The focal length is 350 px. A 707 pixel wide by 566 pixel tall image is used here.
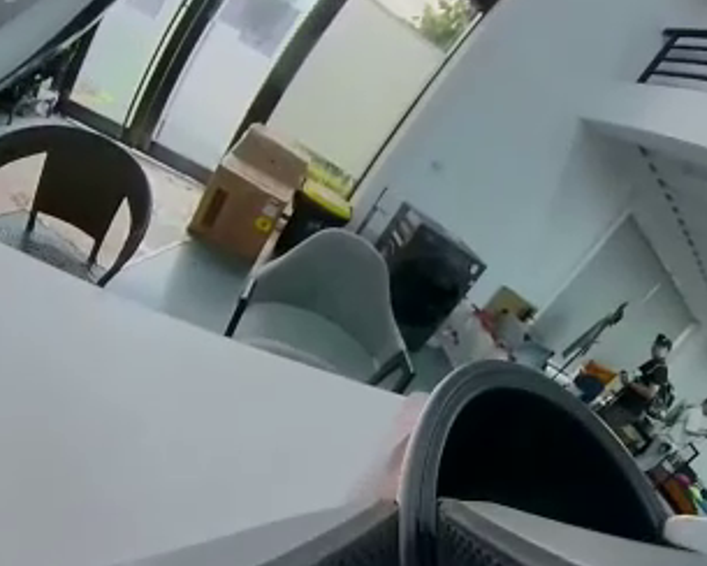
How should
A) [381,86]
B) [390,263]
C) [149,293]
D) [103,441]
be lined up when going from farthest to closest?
[381,86]
[390,263]
[149,293]
[103,441]

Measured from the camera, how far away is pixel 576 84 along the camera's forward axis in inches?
110.01

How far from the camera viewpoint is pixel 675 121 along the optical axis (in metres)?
1.937

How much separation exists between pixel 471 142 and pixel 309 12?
1775 millimetres

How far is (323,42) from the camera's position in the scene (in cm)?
280.5

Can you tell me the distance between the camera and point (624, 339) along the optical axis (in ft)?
14.165

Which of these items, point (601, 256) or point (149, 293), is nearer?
point (149, 293)

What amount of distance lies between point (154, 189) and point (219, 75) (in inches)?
43.60

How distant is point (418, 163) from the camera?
307.3 centimetres

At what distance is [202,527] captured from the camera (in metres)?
0.259

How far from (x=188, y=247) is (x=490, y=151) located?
261.4 cm

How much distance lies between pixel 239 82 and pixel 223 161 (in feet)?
3.450

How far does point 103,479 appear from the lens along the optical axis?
250 mm

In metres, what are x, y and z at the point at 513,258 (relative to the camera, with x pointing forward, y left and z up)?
(3.556, -1.699, 0.295)

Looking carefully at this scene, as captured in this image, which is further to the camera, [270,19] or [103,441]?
[270,19]

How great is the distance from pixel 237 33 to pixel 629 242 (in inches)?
185.47

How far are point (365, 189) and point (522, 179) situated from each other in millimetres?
1540

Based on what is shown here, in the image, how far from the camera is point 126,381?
34.5 centimetres

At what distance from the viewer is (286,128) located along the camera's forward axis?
3.097 meters

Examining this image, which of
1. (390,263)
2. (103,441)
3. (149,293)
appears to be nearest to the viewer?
(103,441)

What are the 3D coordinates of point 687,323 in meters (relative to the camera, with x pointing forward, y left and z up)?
(4.308, -5.524, -0.515)

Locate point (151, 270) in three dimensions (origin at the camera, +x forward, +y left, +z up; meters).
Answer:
(1.878, 1.103, 0.089)

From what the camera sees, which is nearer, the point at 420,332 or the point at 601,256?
the point at 420,332
